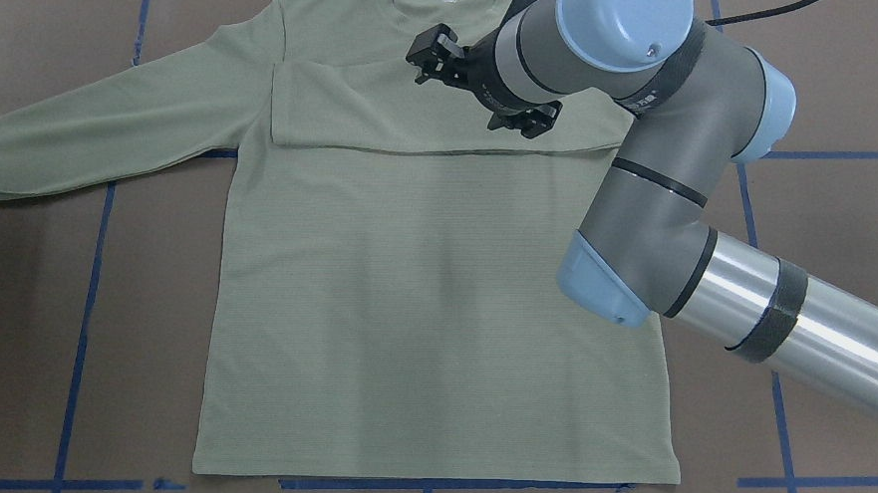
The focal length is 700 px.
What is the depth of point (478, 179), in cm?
88.7
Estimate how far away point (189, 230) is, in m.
0.858
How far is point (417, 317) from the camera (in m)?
0.819
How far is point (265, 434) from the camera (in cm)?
77.0
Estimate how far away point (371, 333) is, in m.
0.814
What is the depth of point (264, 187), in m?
0.879
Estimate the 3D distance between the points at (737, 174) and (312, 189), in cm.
54.2
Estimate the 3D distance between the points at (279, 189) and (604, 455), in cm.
49.9
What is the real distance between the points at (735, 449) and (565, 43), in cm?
53.4
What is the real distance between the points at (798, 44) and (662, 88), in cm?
62.1
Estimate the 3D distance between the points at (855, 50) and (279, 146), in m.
0.799
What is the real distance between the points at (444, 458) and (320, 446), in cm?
13.7
